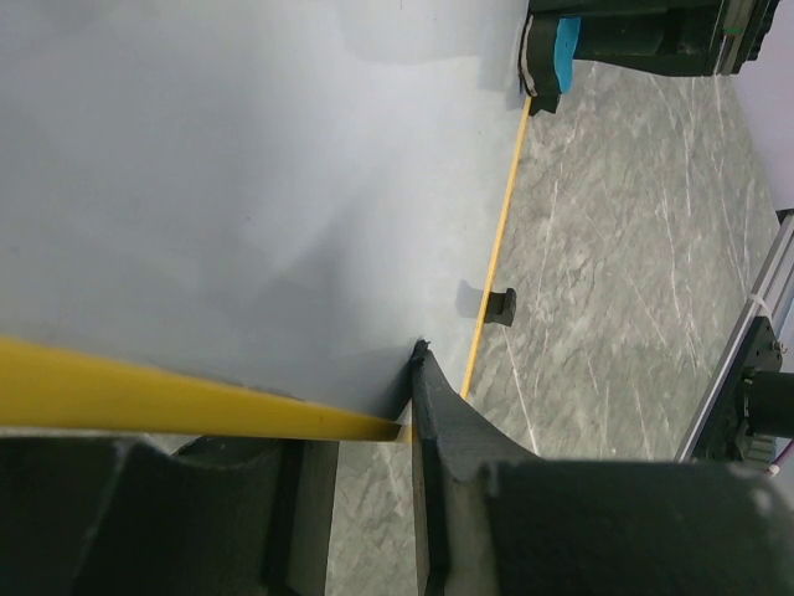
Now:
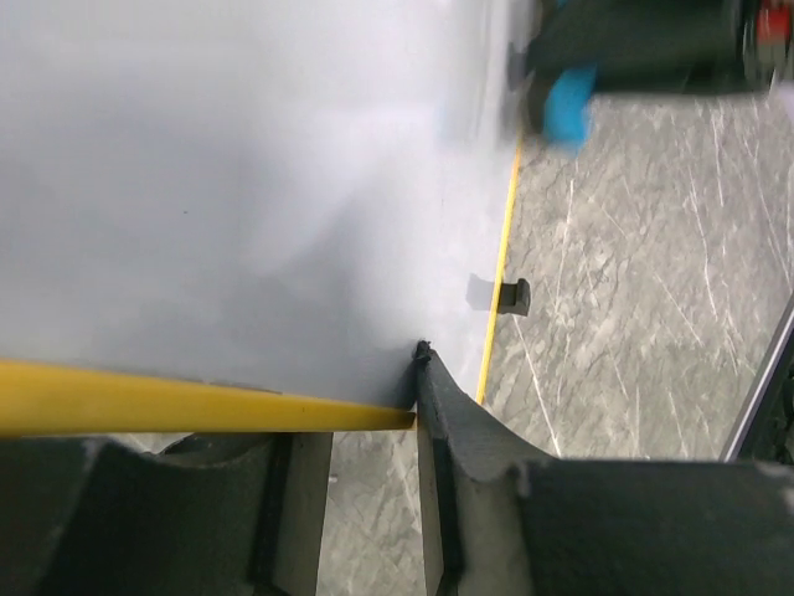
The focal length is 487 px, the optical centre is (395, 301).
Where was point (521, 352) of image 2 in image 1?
[503, 344]
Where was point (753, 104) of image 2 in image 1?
[720, 121]
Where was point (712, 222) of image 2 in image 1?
[680, 231]
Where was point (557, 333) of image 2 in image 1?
[537, 328]
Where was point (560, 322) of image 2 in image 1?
[539, 317]
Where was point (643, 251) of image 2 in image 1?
[617, 253]
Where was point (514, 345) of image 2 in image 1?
[497, 337]
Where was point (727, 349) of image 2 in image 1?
[688, 351]
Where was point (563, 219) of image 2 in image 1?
[547, 218]
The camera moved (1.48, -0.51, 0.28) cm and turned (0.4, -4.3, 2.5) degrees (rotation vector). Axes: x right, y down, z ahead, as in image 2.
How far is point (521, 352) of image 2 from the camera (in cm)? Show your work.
Same point in image 1: (503, 344)
Lens distortion: small
Without the rotation = (503, 344) rotated by (-0.4, 4.3, -2.5) degrees = (544, 343)
Shift in x = 544 - 521 = 23 px
Pixels from centre = 544 - 395 = 149 px
Depth = (focal length * move right - pixels from centre * move ahead) / shift = (487 * 1.48 - 149 * 0.28) / 23 = (720.76 - 41.72) / 23 = 679.04 / 23 = 29.5 cm
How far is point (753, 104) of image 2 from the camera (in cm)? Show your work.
Same point in image 1: (720, 121)
Lens distortion: small
Without the rotation = (720, 121) rotated by (-0.4, 4.3, -2.5) degrees = (766, 100)
Shift in x = 766 - 753 = 13 px
Pixels from centre = 766 - 395 = 371 px
Depth = (focal length * move right - pixels from centre * move ahead) / shift = (487 * 1.48 - 371 * 0.28) / 13 = (720.76 - 103.88) / 13 = 616.88 / 13 = 47.5 cm
